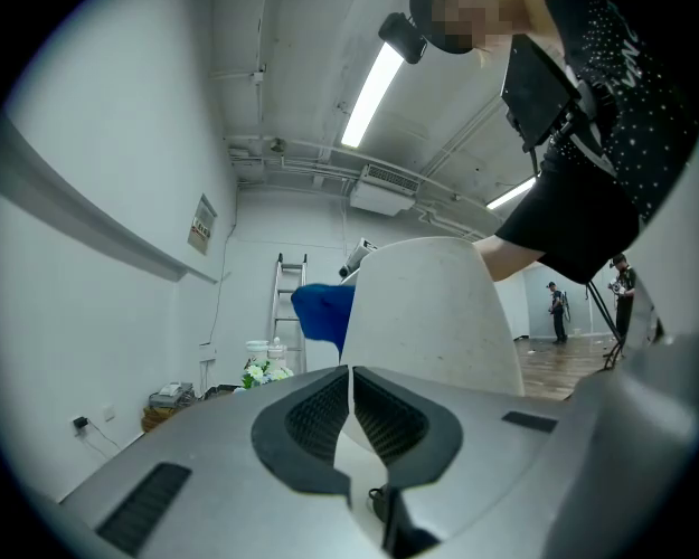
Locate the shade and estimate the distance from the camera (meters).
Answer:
[431, 320], 0.111 meters

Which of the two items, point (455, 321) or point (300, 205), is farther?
point (300, 205)

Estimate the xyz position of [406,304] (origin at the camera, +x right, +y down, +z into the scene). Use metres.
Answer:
(0.043, 0.019, 0.123)

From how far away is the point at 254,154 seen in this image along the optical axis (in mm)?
1802

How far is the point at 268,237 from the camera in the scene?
92.71 inches

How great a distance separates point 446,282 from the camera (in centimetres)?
11.9

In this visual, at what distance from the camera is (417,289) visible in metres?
0.124

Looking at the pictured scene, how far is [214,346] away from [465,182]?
200.02 inches

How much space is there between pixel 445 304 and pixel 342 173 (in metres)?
2.792

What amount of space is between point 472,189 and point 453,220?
94.1 cm

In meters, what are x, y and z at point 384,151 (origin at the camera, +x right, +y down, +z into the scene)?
(0.530, -1.974, 2.218)

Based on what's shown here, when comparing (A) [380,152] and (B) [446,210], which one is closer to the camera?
(A) [380,152]

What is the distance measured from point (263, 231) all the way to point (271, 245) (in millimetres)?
258

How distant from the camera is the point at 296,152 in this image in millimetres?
2074

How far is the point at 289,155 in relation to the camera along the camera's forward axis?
208.4cm

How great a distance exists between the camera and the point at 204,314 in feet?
5.370

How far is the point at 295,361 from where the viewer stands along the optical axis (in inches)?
80.47
